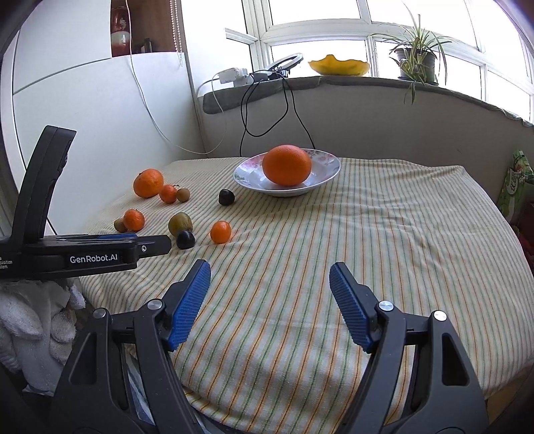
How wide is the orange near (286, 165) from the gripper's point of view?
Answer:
3 in
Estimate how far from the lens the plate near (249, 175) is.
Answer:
14 in
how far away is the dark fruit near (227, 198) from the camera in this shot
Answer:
12 in
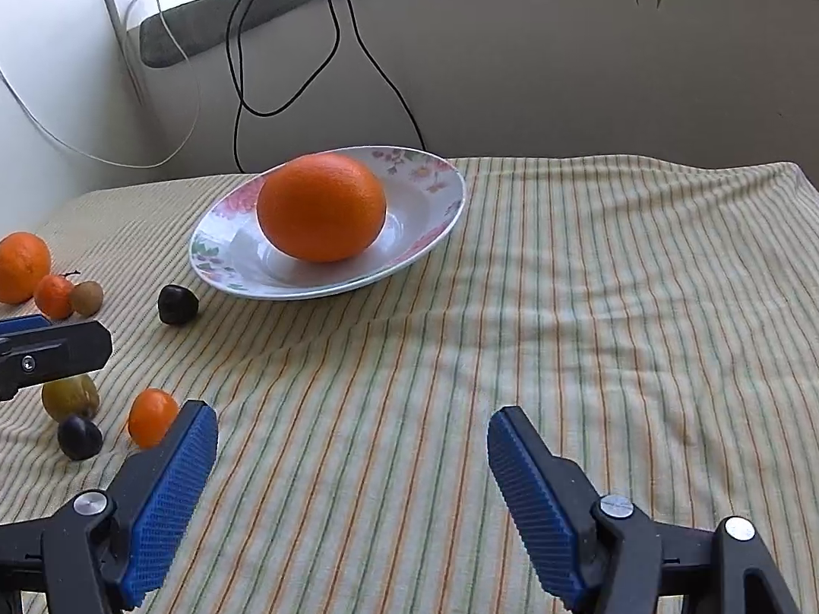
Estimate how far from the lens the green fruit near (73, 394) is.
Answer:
8 in
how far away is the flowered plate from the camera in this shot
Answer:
12 in
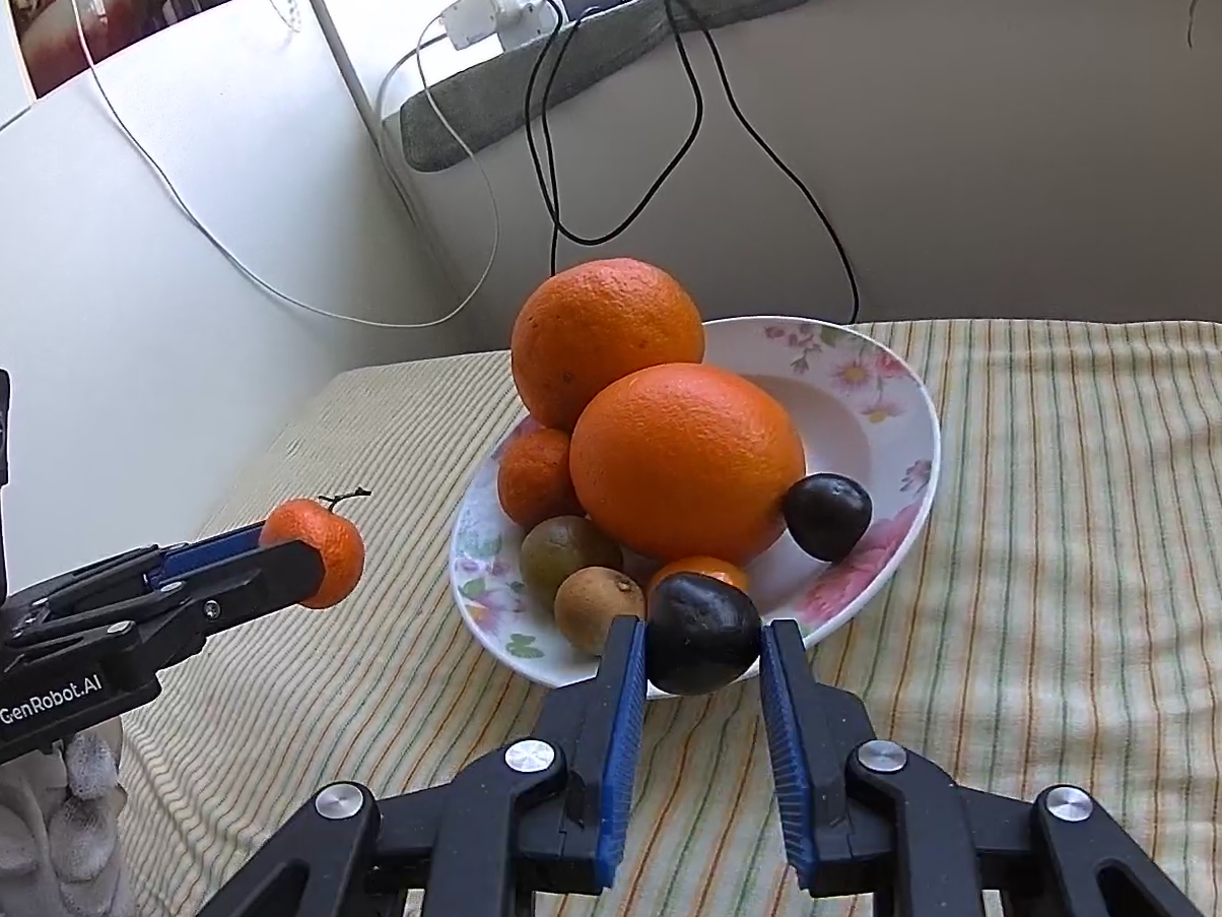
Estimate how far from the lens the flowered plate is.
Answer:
9 in
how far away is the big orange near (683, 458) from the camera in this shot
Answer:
7 in
